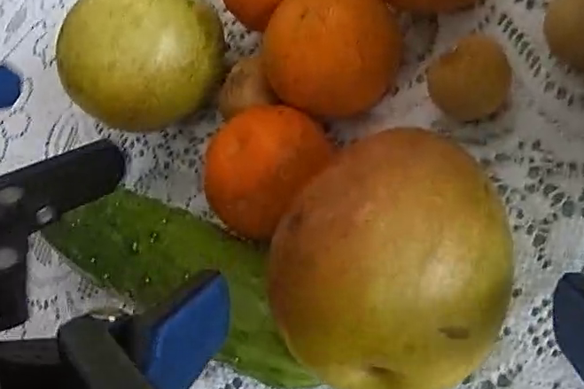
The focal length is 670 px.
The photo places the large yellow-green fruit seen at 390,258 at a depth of 13.2 cm.
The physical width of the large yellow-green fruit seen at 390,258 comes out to 5.9 cm.
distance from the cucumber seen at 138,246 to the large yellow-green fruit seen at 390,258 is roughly 10.2 cm
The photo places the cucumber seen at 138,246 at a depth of 19.6 cm.
